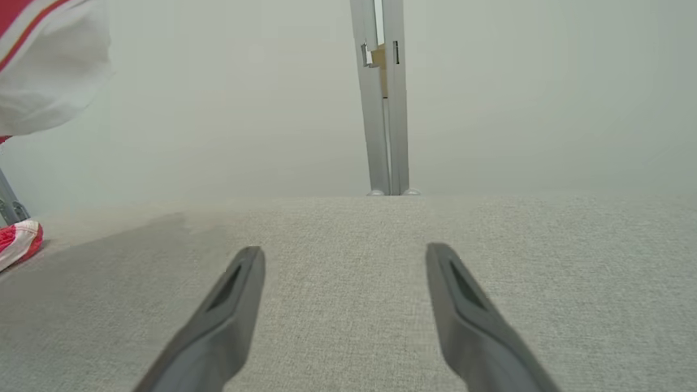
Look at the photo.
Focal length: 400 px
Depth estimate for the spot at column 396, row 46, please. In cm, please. 67.2
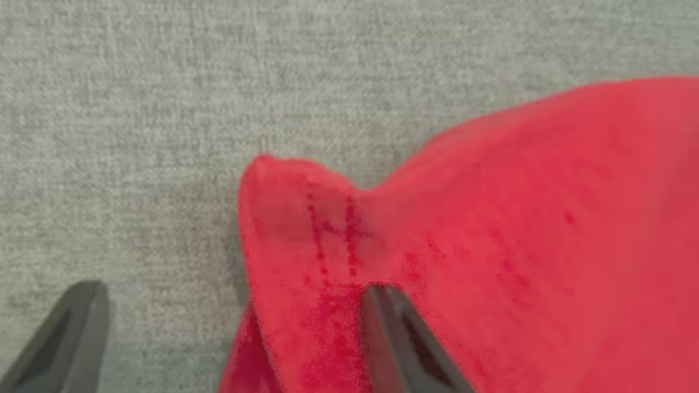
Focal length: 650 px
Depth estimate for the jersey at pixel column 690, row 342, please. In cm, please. 14.6
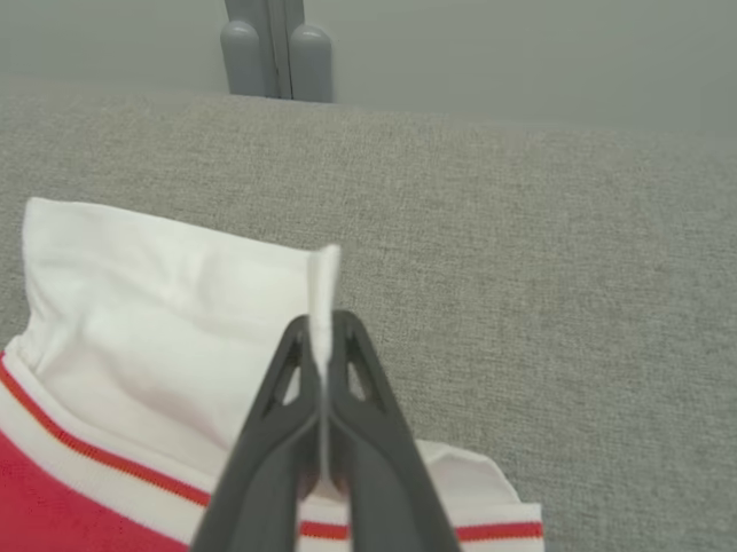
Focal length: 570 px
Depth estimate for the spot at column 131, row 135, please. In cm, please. 24.6
